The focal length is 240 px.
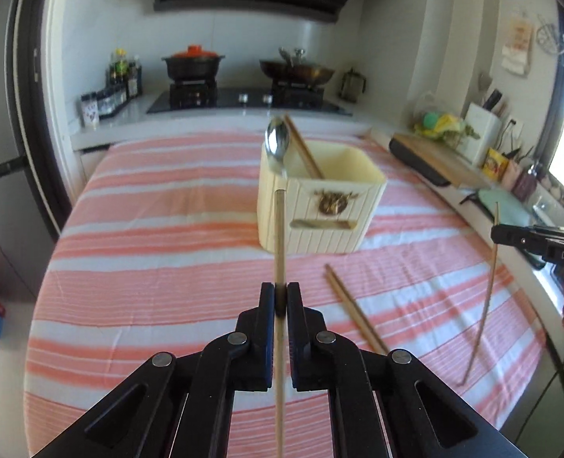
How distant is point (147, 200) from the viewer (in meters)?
0.393

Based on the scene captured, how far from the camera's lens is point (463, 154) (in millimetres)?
806

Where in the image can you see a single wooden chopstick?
[280, 243]

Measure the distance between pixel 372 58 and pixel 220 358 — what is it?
1.367m

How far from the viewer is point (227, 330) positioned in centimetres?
24.9

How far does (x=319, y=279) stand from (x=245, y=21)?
3.987 ft

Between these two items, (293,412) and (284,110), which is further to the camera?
(284,110)

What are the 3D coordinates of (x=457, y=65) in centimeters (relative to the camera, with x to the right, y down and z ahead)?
(78.1, -71.8, 67.8)

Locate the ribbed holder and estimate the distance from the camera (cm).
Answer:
(321,203), 29.3 cm

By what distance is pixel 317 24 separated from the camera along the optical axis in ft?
3.067

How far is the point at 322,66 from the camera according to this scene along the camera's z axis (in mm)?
821

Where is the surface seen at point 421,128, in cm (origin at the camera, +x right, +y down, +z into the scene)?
(59.8, -43.0, 85.6)

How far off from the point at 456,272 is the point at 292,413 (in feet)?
1.215

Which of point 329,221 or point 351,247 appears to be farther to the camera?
point 351,247

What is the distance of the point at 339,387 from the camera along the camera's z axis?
55mm

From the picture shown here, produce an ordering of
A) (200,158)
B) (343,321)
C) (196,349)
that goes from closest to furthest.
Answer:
(196,349) < (343,321) < (200,158)

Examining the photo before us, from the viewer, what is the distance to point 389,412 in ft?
0.168

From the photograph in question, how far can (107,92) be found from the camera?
1.879 ft

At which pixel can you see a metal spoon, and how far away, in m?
(277,144), 0.341 m

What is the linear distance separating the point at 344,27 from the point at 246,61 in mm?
591
